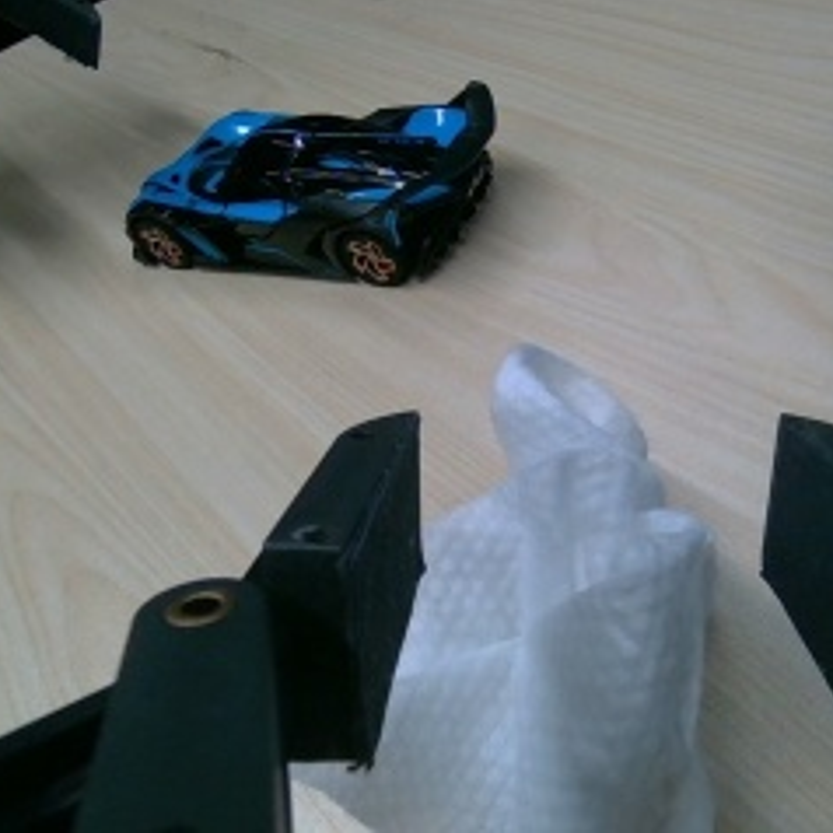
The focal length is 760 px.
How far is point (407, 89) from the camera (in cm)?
33.5
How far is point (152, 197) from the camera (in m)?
0.268
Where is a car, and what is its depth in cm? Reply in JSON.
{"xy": [313, 194], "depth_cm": 24.5}
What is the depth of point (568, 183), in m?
0.263
